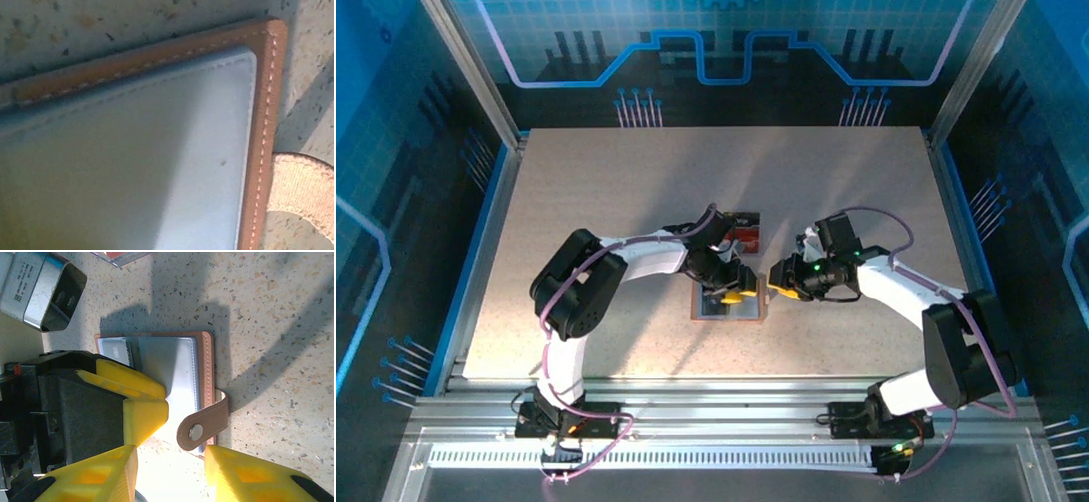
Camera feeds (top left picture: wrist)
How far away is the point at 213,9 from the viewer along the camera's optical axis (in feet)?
0.27

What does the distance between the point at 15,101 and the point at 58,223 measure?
23mm

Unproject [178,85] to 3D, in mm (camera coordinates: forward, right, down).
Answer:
(76, 2, -7)

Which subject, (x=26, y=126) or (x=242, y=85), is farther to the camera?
(x=242, y=85)

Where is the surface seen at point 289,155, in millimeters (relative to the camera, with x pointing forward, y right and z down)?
(113, 33, 8)

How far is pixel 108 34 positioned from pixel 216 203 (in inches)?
1.87

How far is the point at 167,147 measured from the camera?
0.266ft

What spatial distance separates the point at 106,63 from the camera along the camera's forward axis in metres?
0.07

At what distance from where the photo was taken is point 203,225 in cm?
10.0

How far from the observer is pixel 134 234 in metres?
0.09

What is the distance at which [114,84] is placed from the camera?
0.07 meters

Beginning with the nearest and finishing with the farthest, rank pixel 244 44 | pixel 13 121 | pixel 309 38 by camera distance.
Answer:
1. pixel 13 121
2. pixel 244 44
3. pixel 309 38

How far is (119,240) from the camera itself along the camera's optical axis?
3.34 inches

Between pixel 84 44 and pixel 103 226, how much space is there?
0.110 feet

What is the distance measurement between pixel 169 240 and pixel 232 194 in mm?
19

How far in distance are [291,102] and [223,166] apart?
0.109 ft

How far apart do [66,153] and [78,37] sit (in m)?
0.02

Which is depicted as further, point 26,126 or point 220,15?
point 220,15

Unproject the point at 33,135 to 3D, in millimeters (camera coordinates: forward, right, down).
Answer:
(64, -20, 2)

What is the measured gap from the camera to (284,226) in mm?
147

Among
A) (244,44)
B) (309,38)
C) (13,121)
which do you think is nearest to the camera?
(13,121)

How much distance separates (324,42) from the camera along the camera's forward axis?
0.11 metres
